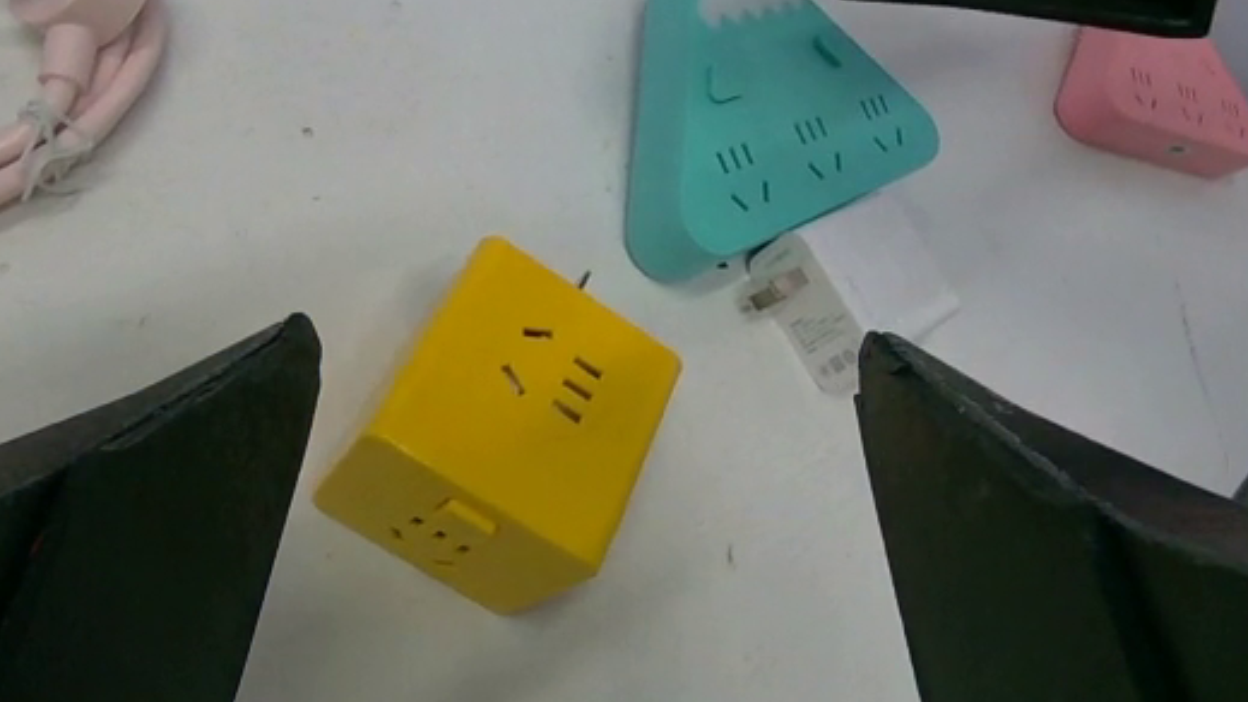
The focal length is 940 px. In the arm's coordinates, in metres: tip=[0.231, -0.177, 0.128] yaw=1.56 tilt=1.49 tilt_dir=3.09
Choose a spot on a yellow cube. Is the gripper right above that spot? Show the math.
Yellow cube: pixel (494, 465)
Going straight down, the gripper lands at: (460, 466)
Offset right in the image ≈ 0.008 m
Offset up in the image ≈ 0.002 m
Image right, in the arm's axes = (cos(yaw), sin(yaw)) = (cos(1.56), sin(1.56)) = (0.011, 1.000)
Image up, in the arm's axes = (-sin(yaw), cos(yaw)) = (-1.000, 0.011)
Move = offset right × image right + offset up × image up = 0.008 × (0.011, 1.000) + 0.002 × (-1.000, 0.011) = (-0.002, 0.008) m
Goal = tip + move = (0.231, -0.177) + (-0.002, 0.008) = (0.229, -0.169) m
Length of the move = √((-0.002)² + 0.008²) = 0.008 m
Lined up (within 0.02 m)? 0.008 < 0.02, so yes
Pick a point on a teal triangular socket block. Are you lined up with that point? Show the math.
Teal triangular socket block: pixel (773, 121)
Going straight down, the gripper lands at: (460, 466)
Offset right in the image ≈ 0.104 m
Offset up in the image ≈ 0.151 m
Image right, in the arm's axes = (cos(yaw), sin(yaw)) = (cos(1.56), sin(1.56)) = (0.011, 1.000)
Image up, in the arm's axes = (-sin(yaw), cos(yaw)) = (-1.000, 0.011)
Move = offset right × image right + offset up × image up = 0.104 × (0.011, 1.000) + 0.151 × (-1.000, 0.011) = (-0.150, 0.106) m
Goal = tip + move = (0.231, -0.177) + (-0.150, 0.106) = (0.081, -0.071) m
Length of the move = √((-0.150)² + 0.106²) = 0.184 m
Lined up (within 0.02 m)? 0.184 ≥ 0.02, so no
